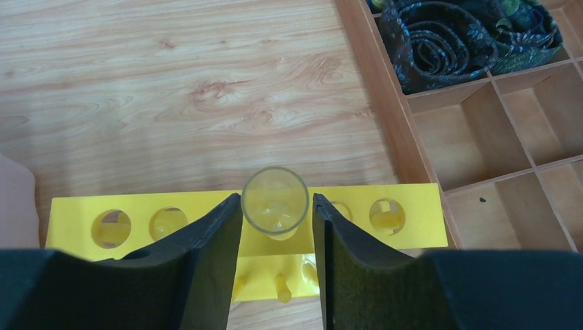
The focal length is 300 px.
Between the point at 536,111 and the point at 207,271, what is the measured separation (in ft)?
1.176

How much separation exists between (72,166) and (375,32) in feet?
0.967

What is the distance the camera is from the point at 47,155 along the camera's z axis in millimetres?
263

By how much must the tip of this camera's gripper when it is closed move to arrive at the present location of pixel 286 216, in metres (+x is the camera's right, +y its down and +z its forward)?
(0.005, 0.007, -0.004)

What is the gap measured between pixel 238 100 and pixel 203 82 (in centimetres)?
4.0

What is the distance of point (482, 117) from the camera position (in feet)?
0.892

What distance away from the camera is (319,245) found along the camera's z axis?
115 millimetres

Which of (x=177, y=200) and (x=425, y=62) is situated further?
(x=425, y=62)

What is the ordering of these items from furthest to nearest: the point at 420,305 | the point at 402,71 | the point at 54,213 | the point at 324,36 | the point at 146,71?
the point at 324,36
the point at 146,71
the point at 402,71
the point at 54,213
the point at 420,305

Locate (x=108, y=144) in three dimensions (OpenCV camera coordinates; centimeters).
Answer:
(-16.5, -1.8, 26.9)

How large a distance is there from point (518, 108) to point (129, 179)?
0.384m

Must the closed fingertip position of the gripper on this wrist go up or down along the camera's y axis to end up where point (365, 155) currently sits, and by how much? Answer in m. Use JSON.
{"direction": "up", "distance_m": 0.027}

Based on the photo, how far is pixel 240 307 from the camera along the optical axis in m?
0.240

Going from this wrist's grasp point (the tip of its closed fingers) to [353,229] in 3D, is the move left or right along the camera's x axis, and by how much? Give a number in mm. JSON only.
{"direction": "right", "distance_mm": 27}

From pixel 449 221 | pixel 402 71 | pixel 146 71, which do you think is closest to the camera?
pixel 449 221

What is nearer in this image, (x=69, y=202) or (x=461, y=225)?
(x=69, y=202)

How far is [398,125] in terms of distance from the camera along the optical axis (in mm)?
255

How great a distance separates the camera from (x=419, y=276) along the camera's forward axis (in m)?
0.036

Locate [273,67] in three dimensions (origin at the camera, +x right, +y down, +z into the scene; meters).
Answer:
(-0.015, -0.097, 0.299)

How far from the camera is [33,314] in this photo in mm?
32

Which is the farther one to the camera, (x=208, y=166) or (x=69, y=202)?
(x=208, y=166)

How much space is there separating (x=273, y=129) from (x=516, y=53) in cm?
21.8

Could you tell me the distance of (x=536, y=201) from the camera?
0.238m

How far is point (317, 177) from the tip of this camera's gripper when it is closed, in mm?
127

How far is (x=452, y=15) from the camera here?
25.5 cm

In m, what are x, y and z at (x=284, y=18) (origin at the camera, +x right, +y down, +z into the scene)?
(-0.005, -0.155, 0.316)

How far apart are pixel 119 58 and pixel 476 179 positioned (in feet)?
1.201
